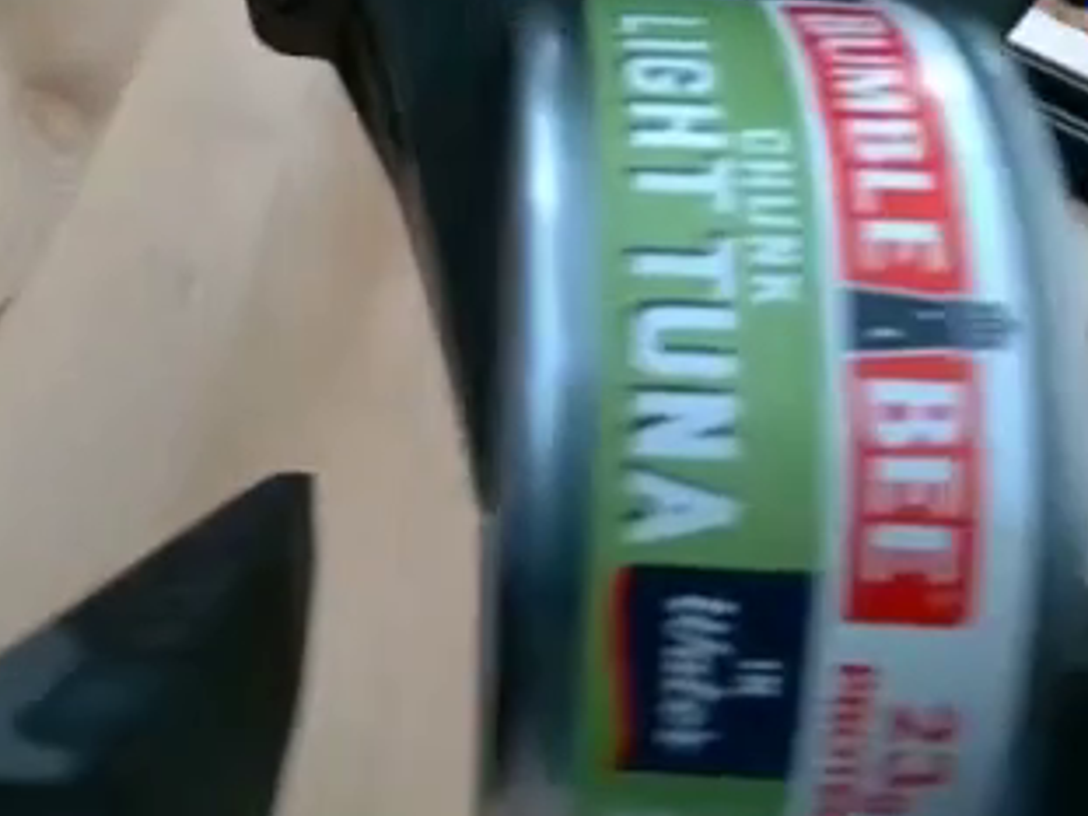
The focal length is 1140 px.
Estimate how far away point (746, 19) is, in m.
0.086
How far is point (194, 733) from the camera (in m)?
0.074
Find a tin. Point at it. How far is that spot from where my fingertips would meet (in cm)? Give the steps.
Where the fingertips would meet: pixel (553, 545), depth: about 10.9 cm
Tin: pixel (774, 453), depth: about 7.1 cm
Forward = object depth - fingertip depth = 7.1 - 10.9 = -3.8 cm
Right of the fingertips: about 1.0 cm
Down from the fingertips: about -1.2 cm
Straight-line distance = sqrt(forward^2 + right^2 + down^2) = sqrt((-3.8)^2 + 1.0^2 + (-1.2)^2) = 4.1 cm
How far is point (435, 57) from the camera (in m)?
0.113
